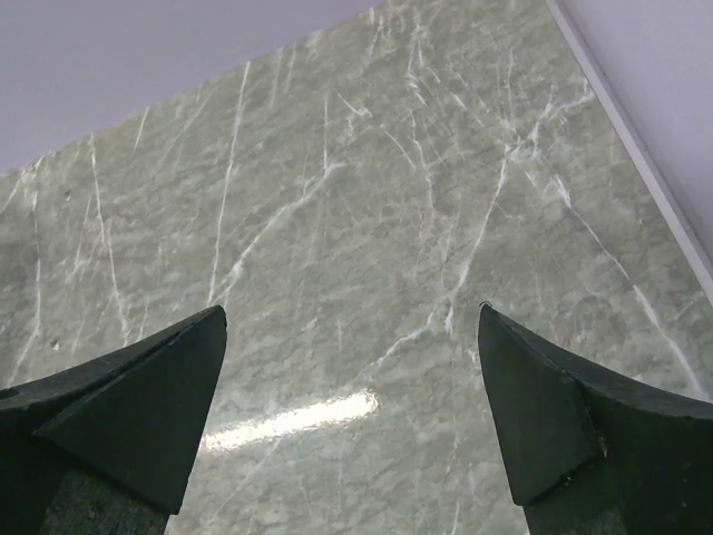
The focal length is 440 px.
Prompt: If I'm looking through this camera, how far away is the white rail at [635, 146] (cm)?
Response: The depth is 35.8 cm.

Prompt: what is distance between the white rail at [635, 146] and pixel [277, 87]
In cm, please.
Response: About 37.2 cm, straight-line.

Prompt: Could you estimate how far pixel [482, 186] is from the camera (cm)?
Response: Roughly 38.8 cm from the viewpoint.

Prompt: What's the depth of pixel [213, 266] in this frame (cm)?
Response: Somewhere near 44.9 cm.

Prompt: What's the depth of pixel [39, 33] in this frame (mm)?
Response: 465 mm or so.

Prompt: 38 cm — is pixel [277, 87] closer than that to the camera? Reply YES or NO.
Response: NO.

